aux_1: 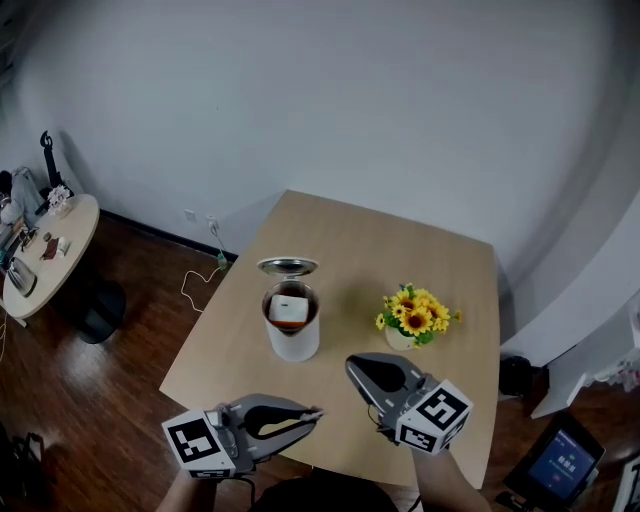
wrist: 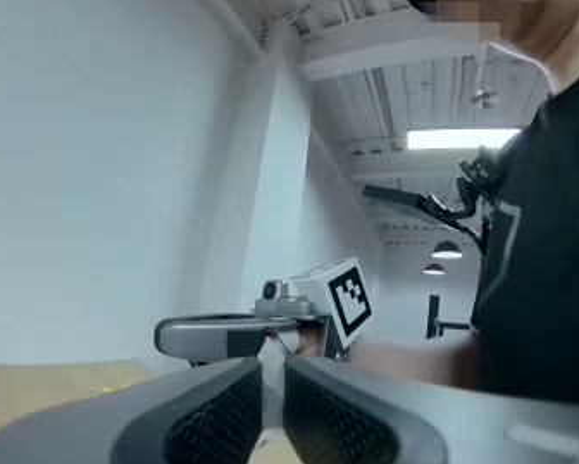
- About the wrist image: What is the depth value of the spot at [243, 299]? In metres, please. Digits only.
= 1.20
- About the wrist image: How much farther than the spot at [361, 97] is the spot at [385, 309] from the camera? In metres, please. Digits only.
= 2.68
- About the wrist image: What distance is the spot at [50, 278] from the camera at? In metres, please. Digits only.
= 0.65
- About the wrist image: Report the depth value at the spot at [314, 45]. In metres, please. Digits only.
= 1.65
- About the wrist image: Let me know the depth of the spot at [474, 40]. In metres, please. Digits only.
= 1.17
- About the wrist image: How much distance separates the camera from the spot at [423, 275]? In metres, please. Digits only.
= 4.90
